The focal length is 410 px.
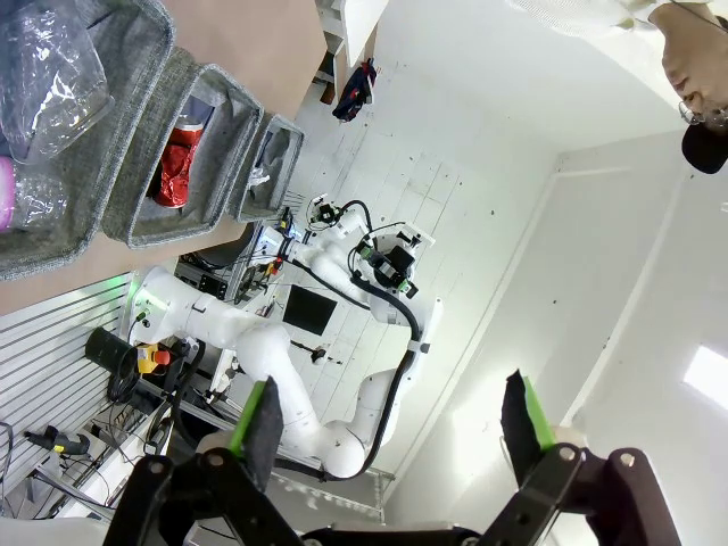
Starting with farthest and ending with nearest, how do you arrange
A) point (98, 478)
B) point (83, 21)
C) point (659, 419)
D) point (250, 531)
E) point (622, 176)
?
point (622, 176)
point (659, 419)
point (98, 478)
point (83, 21)
point (250, 531)

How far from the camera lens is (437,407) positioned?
13.281ft

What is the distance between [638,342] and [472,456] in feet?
5.514

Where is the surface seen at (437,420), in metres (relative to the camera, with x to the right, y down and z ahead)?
(0.704, 1.443, 4.019)

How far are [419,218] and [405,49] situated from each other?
1.558 m

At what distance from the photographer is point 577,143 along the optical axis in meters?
3.253

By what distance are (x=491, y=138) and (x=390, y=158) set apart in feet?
3.316

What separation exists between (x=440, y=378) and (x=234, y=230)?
11.003ft

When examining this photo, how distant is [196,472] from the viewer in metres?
0.095

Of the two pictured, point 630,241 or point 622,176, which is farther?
point 622,176

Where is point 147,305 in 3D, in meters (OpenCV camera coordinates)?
(-0.527, 0.063, 0.886)

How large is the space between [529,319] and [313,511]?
232.0cm

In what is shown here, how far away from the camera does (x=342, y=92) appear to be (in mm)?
2618

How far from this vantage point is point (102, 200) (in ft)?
0.980

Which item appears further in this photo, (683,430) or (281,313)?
(281,313)

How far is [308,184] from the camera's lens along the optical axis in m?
3.769

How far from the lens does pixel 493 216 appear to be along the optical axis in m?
3.822

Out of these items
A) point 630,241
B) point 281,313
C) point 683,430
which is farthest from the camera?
point 281,313

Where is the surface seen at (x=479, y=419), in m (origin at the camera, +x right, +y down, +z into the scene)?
(0.918, 1.158, 3.202)

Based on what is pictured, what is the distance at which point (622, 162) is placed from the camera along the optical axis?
2584 millimetres

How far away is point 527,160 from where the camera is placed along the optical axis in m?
3.734

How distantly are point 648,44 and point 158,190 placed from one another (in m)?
2.076

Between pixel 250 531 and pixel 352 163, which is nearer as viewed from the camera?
pixel 250 531
